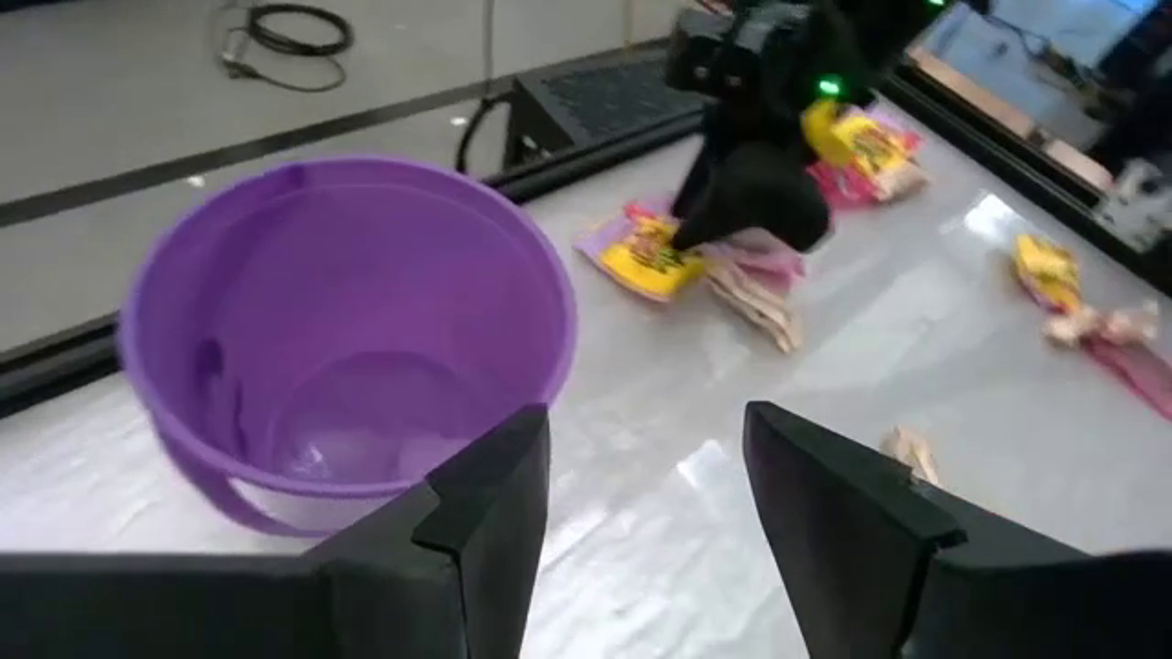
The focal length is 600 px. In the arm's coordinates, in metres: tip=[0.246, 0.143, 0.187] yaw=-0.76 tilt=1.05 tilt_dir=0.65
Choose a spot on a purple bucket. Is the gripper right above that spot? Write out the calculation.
Purple bucket: pixel (348, 326)
Where the gripper would land: (501, 653)
Error right in the image ≈ -0.093 m
Error up in the image ≈ 0.135 m
Image right, in the arm's axes = (cos(yaw), sin(yaw)) = (cos(-0.76), sin(-0.76)) = (0.725, -0.689)
Image up, in the arm's axes = (-sin(yaw), cos(yaw)) = (0.689, 0.725)
Move = error right × image right + error up × image up = -0.093 × (0.725, -0.689) + 0.135 × (0.689, 0.725) = (0.026, 0.162) m
Target = tip + move = (0.246, 0.143) + (0.026, 0.162) = (0.272, 0.305) m
Distance to move = √(0.026² + 0.162²) = 0.164 m
Lined up (within 0.02 m)? 0.164 ≥ 0.02, so no
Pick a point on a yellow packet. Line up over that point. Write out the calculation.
Yellow packet: pixel (641, 259)
Where the gripper would land: (501, 653)
Error right in the image ≈ 0.068 m
Error up in the image ≈ 0.236 m
Image right, in the arm's axes = (cos(yaw), sin(yaw)) = (cos(-0.76), sin(-0.76)) = (0.725, -0.689)
Image up, in the arm's axes = (-sin(yaw), cos(yaw)) = (0.689, 0.725)
Move = error right × image right + error up × image up = 0.068 × (0.725, -0.689) + 0.236 × (0.689, 0.725) = (0.212, 0.124) m
Target = tip + move = (0.246, 0.143) + (0.212, 0.124) = (0.458, 0.267) m
Distance to move = √(0.212² + 0.124²) = 0.246 m
Lined up to begin with (within 0.02 m)? 0.246 ≥ 0.02, so no
